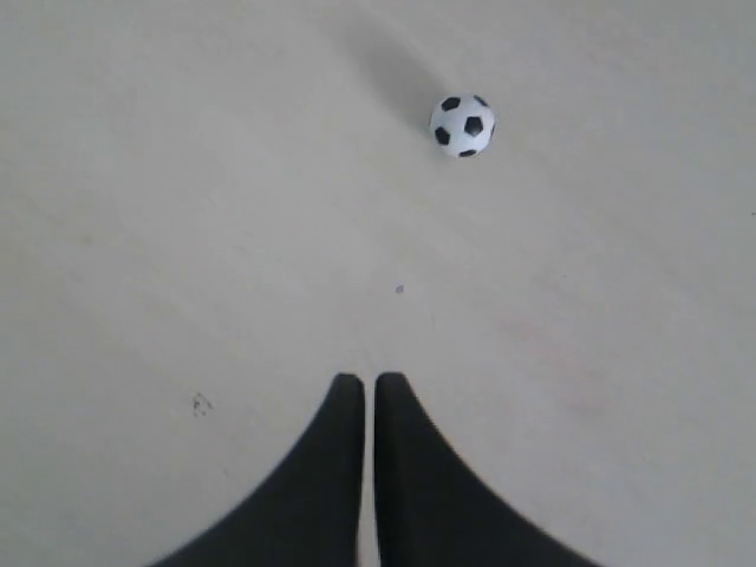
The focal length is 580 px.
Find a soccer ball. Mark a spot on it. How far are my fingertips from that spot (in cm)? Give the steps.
Where the fingertips would meet: pixel (373, 414), depth ≈ 12.0 cm
Soccer ball: pixel (463, 121), depth ≈ 30.8 cm
Ahead = object depth − fingertip depth = 30.8 − 12.0 = 18.8 cm
Right of the fingertips ≈ 4.7 cm
Down from the fingertips ≈ -10.5 cm
Total distance = √(ahead² + right² + down²) = √(18.8² + 4.7² + (-10.5)²) = 22.0 cm
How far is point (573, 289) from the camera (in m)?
0.324
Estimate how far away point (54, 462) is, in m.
0.315
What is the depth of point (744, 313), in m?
0.318
